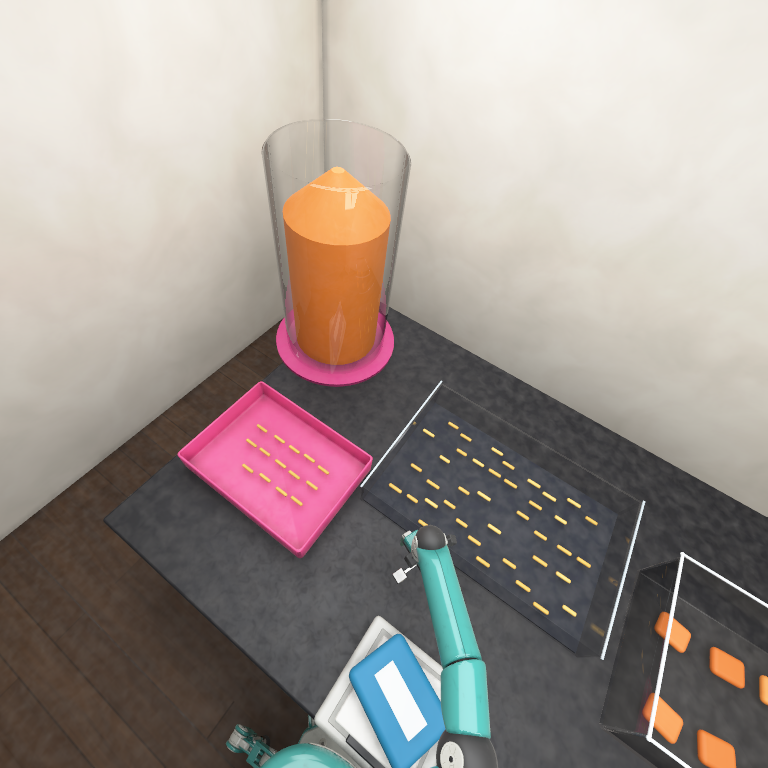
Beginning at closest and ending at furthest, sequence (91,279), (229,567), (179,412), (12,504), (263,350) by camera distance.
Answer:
1. (229,567)
2. (91,279)
3. (12,504)
4. (179,412)
5. (263,350)

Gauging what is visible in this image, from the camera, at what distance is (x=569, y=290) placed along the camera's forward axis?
2.020 m

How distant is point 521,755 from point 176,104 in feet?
7.935

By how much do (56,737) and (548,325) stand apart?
284.6 centimetres

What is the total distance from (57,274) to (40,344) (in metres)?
0.298

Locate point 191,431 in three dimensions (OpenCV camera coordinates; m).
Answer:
(-1.119, 0.276, 2.286)

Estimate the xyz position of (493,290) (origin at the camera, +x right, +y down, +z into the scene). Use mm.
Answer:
(635, -542, 2282)

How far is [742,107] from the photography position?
128.2cm

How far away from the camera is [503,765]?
3.403 feet

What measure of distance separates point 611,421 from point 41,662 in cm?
305.6

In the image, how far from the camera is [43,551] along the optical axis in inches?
73.05

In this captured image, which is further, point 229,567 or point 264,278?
point 264,278

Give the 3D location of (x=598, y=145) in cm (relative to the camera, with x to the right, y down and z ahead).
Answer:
(85.2, -94.7, 156.3)

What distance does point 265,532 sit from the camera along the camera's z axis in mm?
1310

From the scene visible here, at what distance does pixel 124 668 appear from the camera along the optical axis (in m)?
1.641

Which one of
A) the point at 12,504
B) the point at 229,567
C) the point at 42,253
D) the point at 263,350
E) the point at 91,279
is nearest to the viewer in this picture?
the point at 229,567

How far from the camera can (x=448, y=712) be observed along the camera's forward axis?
27.73 inches

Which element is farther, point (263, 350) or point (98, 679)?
point (263, 350)

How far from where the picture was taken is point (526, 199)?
185.1cm

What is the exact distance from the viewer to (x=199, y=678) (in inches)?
64.86

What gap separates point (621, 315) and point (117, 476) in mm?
2729

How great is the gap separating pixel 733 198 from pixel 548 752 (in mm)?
1906

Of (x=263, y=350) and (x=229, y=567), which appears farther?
(x=263, y=350)
